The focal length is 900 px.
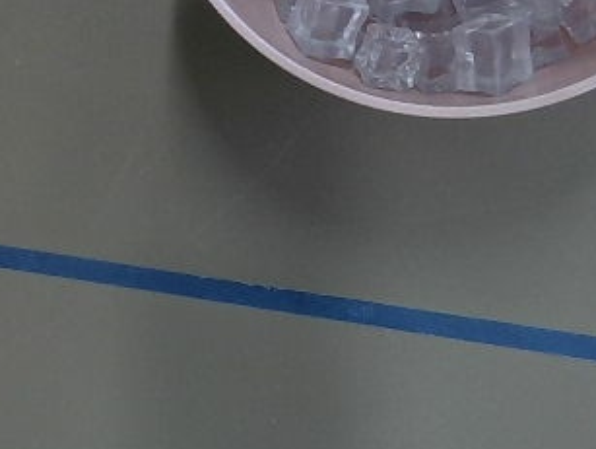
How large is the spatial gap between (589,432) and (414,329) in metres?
0.082

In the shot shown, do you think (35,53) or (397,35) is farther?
(35,53)

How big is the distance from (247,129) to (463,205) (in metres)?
0.097

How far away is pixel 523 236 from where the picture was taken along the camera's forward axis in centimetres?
37.8

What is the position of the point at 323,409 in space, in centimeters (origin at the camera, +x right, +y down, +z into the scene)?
(1.1, 7.8, 38.6)

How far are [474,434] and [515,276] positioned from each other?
0.222ft

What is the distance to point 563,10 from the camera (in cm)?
32.2

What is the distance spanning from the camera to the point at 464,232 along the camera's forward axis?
38.0 centimetres

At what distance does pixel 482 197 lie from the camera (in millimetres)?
379

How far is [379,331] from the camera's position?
1.257ft

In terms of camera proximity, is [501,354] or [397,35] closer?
[397,35]

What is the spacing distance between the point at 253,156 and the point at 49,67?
10.0cm

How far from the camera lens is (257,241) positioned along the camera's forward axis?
0.387 metres

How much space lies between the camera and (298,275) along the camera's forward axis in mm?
386

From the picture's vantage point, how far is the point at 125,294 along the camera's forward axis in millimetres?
392

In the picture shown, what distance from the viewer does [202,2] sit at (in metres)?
0.387

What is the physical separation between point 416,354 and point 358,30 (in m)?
0.139

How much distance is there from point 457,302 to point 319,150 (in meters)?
0.086

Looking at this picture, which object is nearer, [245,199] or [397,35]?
[397,35]

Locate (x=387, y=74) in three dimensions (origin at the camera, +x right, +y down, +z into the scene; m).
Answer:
(0.033, -0.055, 0.330)

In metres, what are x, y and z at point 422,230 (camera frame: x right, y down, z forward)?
(0.052, 0.002, 0.381)
